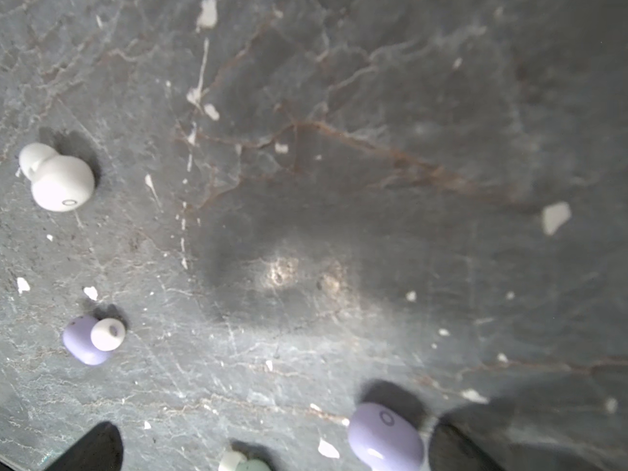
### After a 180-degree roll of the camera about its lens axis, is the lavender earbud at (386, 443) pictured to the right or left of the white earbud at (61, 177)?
left

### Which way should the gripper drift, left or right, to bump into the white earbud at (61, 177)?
left

